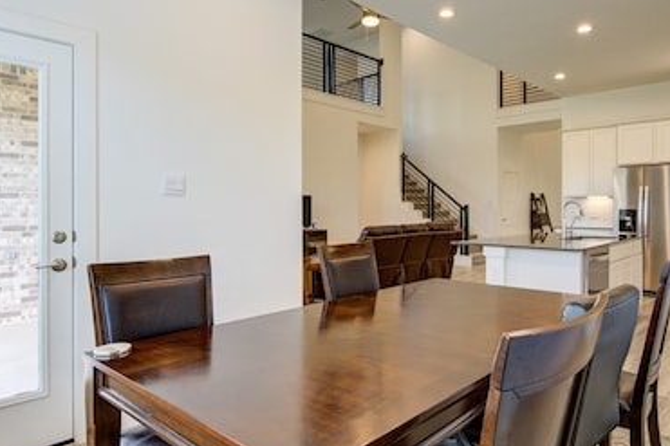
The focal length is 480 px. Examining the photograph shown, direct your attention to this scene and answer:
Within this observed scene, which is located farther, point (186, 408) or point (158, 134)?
point (158, 134)

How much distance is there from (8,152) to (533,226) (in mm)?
9699

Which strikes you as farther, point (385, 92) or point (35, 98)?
point (385, 92)

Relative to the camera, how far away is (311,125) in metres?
7.05

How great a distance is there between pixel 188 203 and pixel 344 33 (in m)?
7.20

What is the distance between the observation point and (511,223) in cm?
982

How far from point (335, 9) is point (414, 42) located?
3941 mm

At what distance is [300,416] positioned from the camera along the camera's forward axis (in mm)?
1012

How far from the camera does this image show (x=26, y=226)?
2.43 meters

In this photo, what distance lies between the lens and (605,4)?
3.90 metres

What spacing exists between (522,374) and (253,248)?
2.64 metres

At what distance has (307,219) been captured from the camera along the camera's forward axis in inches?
265

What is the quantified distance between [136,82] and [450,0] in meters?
2.68

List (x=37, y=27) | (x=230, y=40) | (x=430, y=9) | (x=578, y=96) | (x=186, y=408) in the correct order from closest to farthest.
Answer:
1. (x=186, y=408)
2. (x=37, y=27)
3. (x=230, y=40)
4. (x=430, y=9)
5. (x=578, y=96)

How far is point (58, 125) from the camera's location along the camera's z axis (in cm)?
248

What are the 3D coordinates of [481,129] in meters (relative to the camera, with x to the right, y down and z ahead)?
(3.06, -1.95, 9.72)

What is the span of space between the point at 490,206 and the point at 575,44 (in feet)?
16.3

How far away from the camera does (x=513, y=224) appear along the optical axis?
988 cm

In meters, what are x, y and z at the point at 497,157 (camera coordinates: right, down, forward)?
(3.30, -1.31, 9.44)

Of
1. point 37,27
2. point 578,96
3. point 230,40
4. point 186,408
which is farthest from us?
point 578,96

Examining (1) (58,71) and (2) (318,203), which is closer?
(1) (58,71)

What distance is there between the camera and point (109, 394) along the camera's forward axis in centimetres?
137

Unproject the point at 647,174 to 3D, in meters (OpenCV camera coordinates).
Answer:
(4.12, -0.64, 6.03)
